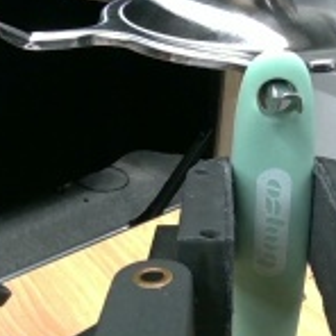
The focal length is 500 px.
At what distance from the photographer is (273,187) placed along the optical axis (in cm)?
9.5

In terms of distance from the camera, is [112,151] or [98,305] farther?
[112,151]

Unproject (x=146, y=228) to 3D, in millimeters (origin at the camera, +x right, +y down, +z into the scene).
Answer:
(-28, 86, 712)

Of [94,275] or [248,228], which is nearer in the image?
[248,228]

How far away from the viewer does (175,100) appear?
6.789 feet

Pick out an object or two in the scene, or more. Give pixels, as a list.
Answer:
- hook (282, 98)

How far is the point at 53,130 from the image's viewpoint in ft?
5.88

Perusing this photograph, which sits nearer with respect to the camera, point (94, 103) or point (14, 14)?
point (14, 14)

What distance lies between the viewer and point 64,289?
0.61 m

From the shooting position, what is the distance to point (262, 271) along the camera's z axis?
107 millimetres

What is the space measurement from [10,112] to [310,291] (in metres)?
1.31

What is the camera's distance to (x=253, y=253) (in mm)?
105

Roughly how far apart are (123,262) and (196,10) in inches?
21.79

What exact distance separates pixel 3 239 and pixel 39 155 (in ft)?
1.02

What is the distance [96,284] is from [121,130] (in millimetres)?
1396

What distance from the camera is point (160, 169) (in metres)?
2.13

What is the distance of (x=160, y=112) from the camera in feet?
6.73

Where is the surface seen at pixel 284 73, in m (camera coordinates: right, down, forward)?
(0.021, -0.017, 0.087)
